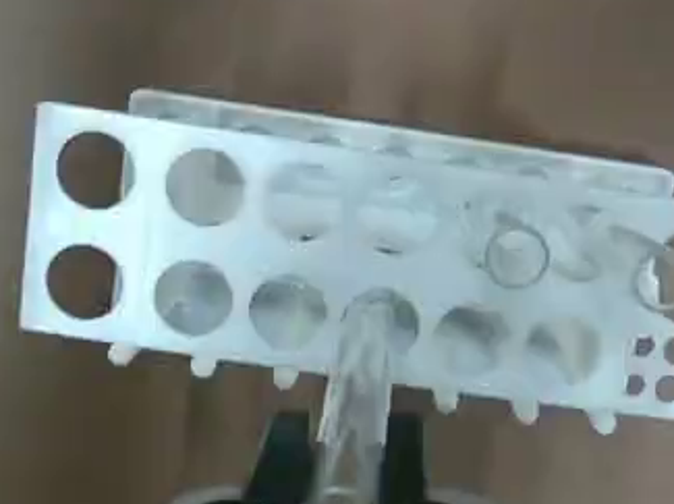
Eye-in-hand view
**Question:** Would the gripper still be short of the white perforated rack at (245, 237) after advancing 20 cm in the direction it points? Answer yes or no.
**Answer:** No.

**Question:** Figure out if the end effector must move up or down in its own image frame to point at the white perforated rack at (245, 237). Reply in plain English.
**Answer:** Move up in the image.

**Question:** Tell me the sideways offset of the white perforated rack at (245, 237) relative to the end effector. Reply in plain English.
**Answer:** Just about 4 cm left.

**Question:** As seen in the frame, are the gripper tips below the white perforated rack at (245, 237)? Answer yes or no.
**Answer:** Yes.

